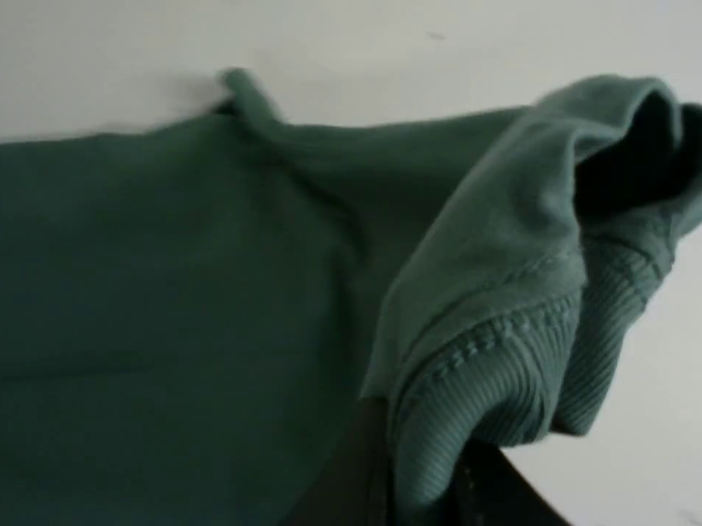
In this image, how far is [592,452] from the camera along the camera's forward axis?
308 millimetres

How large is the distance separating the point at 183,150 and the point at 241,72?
1.98 inches

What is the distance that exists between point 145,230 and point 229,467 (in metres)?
0.120

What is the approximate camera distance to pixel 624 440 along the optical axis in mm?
307

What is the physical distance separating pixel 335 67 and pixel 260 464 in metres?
0.198

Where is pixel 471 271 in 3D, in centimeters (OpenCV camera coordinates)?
(1.8, 0.1, 10.0)

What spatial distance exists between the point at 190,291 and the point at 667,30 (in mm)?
264

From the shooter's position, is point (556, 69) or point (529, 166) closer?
point (529, 166)

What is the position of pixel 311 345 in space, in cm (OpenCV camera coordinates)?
(-1.8, 3.7, 29.7)

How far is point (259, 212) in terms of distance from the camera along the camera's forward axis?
0.321 meters

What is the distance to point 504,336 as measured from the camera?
0.288ft

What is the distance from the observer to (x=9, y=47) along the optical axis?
367 millimetres

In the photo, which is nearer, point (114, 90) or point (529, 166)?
point (529, 166)

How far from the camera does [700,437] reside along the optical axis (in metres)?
0.303

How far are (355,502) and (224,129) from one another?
0.927 ft

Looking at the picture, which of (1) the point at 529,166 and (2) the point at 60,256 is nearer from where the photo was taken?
(1) the point at 529,166

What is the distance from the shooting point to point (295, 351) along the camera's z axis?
0.977 ft

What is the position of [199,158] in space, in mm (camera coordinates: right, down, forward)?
(-74, -51, 335)

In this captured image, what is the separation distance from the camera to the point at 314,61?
34.5 cm

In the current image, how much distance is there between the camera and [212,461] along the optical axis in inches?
11.40

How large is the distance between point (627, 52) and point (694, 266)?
11.0 cm
